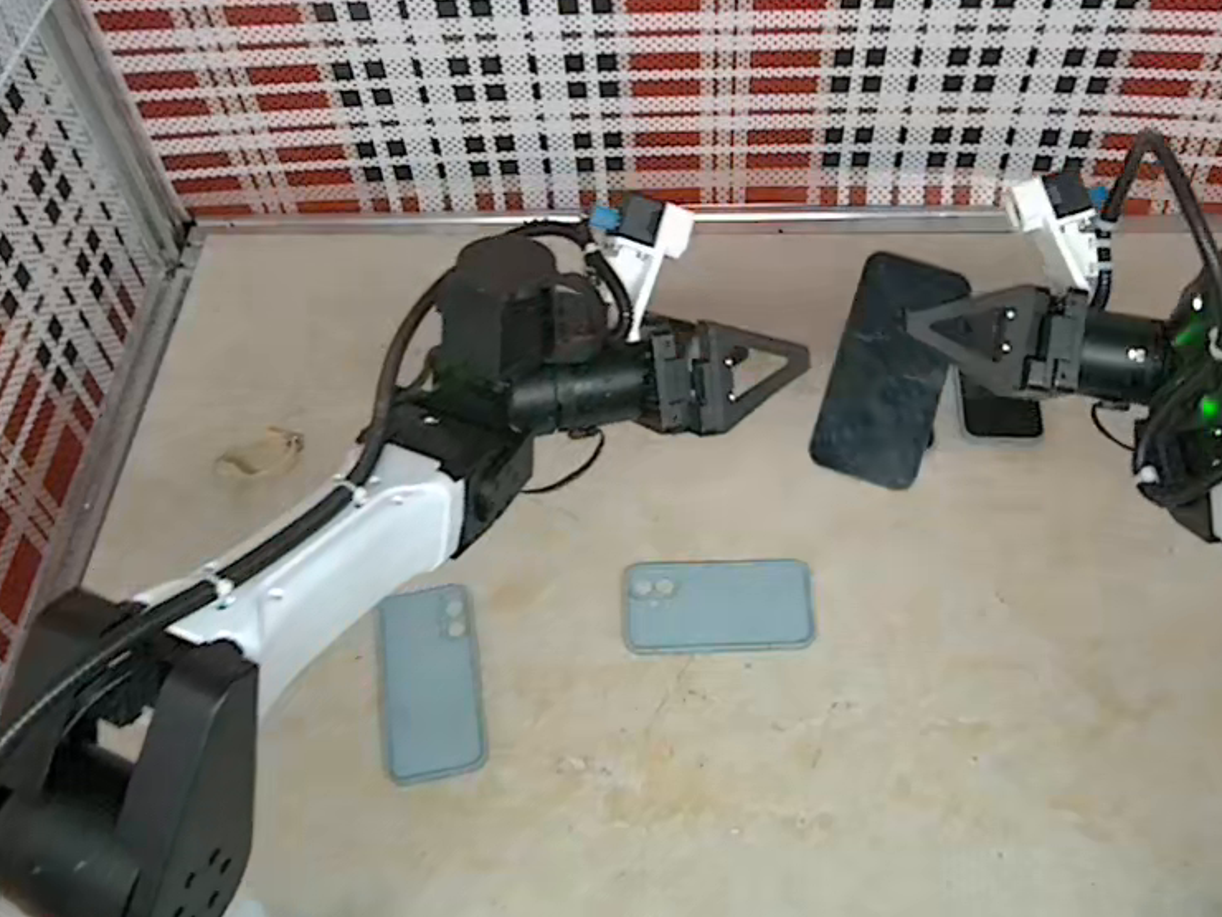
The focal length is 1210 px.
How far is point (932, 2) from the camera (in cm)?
109.5
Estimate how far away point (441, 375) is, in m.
0.687
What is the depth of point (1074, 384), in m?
0.722
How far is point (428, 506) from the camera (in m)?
0.610
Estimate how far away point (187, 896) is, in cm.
46.3
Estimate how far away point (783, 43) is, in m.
1.131
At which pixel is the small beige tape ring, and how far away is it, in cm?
(276, 458), 104.1 cm
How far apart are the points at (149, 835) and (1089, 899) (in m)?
0.640
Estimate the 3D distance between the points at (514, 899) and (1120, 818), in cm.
43.0
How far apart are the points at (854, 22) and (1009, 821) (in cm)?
68.8
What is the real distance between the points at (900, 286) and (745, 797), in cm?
38.6
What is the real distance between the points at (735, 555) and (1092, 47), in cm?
58.3
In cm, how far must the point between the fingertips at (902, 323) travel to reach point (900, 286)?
2.4
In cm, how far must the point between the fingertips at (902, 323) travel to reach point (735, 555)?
29.4
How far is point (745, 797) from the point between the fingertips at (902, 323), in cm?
36.4
